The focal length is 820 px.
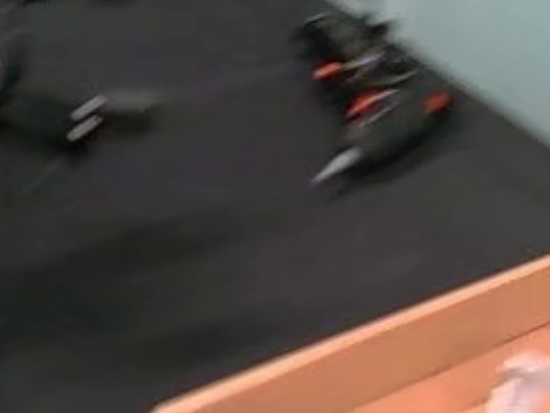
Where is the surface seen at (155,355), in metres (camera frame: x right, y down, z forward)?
(-0.050, 0.063, 0.339)

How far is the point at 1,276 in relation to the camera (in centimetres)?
36.8

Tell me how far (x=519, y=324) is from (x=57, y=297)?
7.97 inches

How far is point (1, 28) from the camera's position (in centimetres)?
31.4

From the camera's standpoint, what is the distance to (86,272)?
1.231 feet

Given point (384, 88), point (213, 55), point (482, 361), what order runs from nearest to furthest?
point (482, 361)
point (384, 88)
point (213, 55)

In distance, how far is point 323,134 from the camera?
48.7cm

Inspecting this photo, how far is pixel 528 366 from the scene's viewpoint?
0.292m

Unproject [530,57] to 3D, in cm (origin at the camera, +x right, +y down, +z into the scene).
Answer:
(25.3, -14.8, 84.3)

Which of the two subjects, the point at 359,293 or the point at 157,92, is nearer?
the point at 359,293

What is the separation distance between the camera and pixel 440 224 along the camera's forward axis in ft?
1.403

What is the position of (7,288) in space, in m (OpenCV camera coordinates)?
(-0.121, 0.037, 0.361)

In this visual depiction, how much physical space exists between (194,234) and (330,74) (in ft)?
0.458

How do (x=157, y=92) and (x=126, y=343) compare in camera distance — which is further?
(x=157, y=92)

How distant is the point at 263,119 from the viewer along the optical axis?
49.5 cm

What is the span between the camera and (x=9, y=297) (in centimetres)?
35.8

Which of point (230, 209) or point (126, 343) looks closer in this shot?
point (126, 343)

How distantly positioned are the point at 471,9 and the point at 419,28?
3.44 inches

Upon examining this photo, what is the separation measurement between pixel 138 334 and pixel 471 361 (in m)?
0.142

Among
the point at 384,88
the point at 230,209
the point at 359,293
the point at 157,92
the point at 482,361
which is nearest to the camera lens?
the point at 482,361

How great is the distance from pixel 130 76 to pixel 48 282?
196mm

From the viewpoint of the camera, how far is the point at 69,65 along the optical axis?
0.530 m

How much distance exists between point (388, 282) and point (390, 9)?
68.0cm
